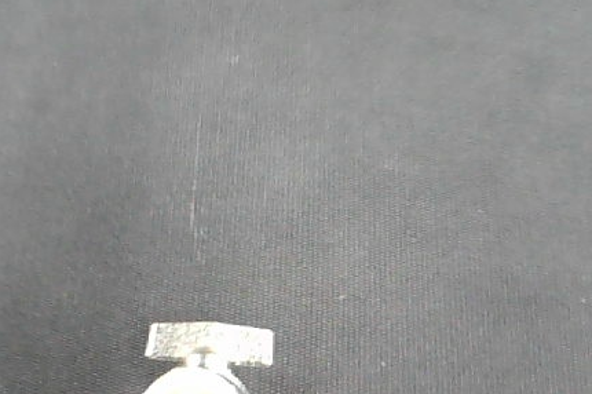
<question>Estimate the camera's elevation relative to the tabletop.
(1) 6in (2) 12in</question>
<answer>(2)</answer>
